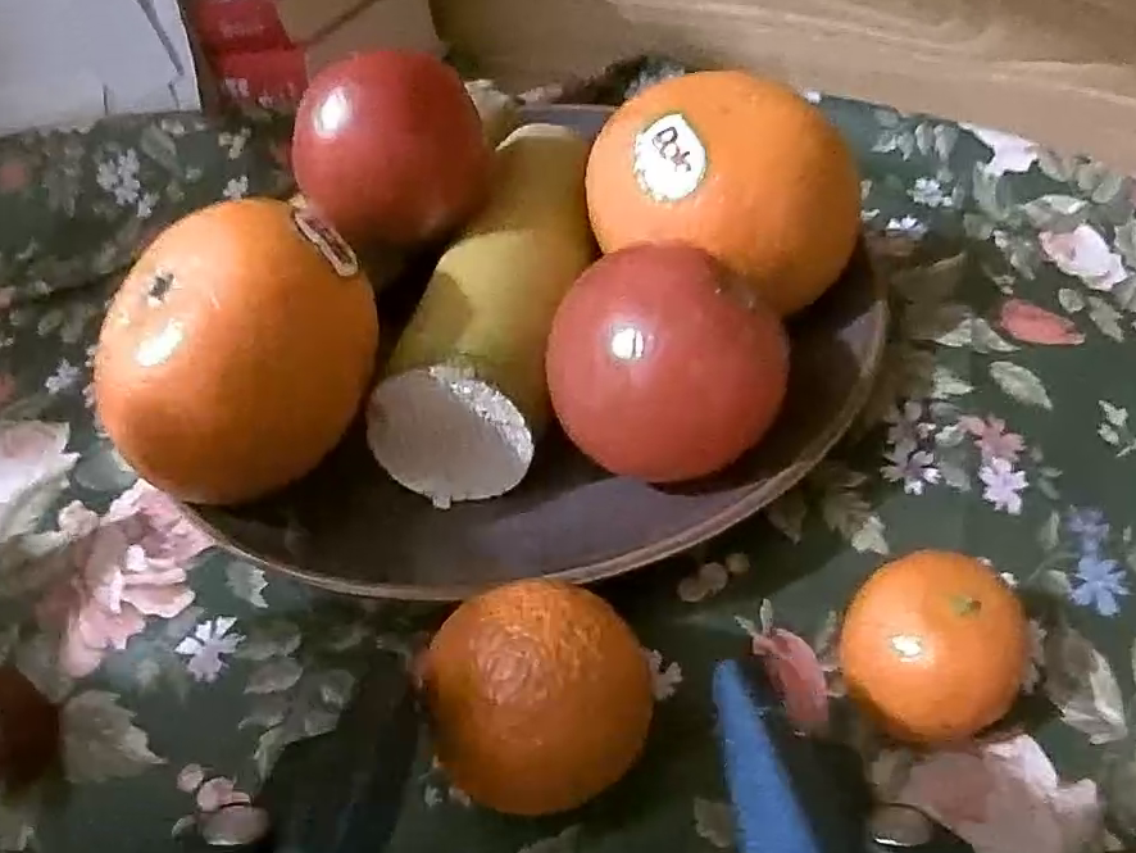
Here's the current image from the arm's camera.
Along the image's vertical axis, the large stickered orange seen at (x=735, y=168) is displaced from the dark red apple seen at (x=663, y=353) in this direction: up.
Toward the dark red apple, the heaped round plate seen at (x=342, y=527) must move in the image in this vertical direction: up.
Relative to the large stickered orange seen at (x=735, y=168), the heaped round plate seen at (x=342, y=527) is on the left in the image.
The heaped round plate seen at (x=342, y=527) lies, in relation to the dark red apple, on the left side of it in the image.
